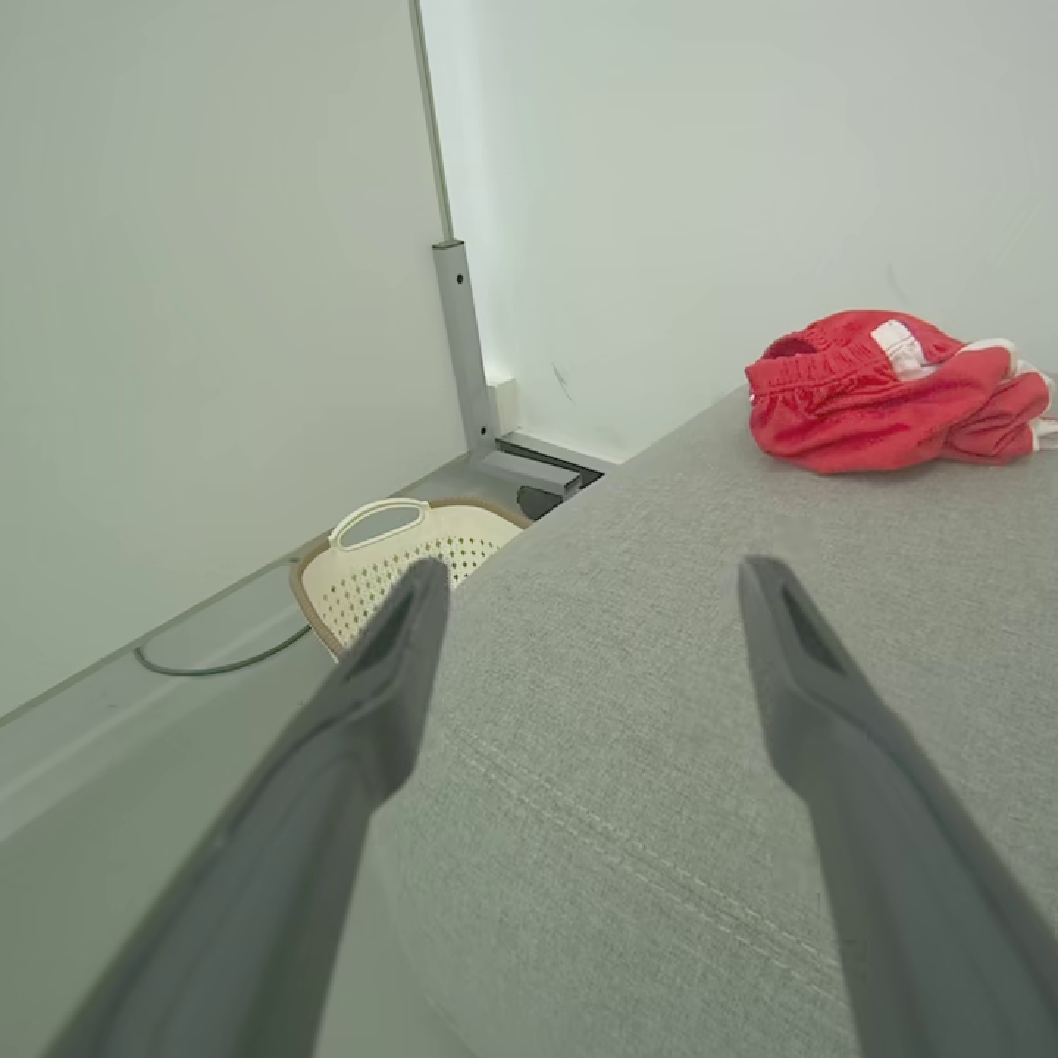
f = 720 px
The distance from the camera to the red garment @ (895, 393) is 0.360 m.
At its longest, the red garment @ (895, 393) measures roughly 0.149 m.
